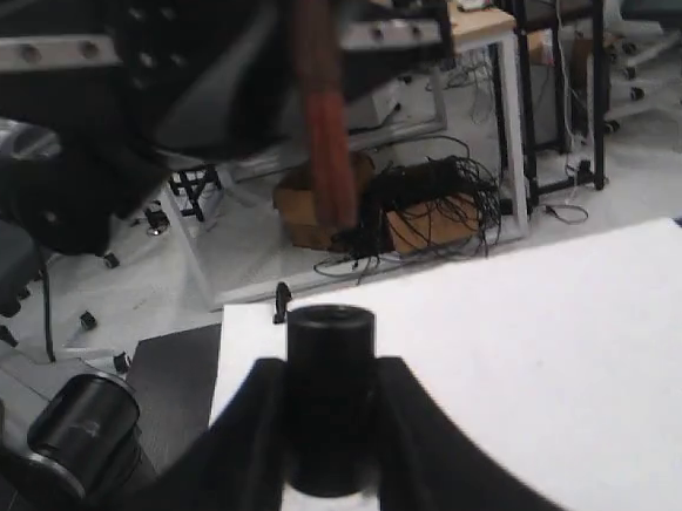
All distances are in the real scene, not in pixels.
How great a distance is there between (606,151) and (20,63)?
2.57 metres

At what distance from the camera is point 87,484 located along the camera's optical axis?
1.436 feet

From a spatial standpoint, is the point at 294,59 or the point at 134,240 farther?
the point at 134,240

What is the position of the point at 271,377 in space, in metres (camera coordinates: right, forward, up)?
(-0.012, 0.104, -0.022)

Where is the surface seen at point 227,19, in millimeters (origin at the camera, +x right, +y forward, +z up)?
(-24, 121, 51)

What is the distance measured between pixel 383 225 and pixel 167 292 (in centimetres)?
90.7

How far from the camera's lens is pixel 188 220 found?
282.0 centimetres

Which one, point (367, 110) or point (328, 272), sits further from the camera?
point (367, 110)

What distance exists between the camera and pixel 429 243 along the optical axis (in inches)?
77.21

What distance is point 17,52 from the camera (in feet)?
0.50

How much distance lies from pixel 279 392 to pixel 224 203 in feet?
9.40

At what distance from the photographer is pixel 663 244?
714 mm

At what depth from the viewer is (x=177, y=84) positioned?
0.14m

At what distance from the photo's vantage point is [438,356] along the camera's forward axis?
2.134 feet

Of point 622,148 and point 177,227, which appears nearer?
point 177,227

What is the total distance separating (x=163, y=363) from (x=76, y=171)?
1.734 ft

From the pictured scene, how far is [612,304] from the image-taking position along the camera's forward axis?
655 millimetres

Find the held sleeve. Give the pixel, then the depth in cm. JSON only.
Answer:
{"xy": [330, 341], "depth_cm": 10.4}
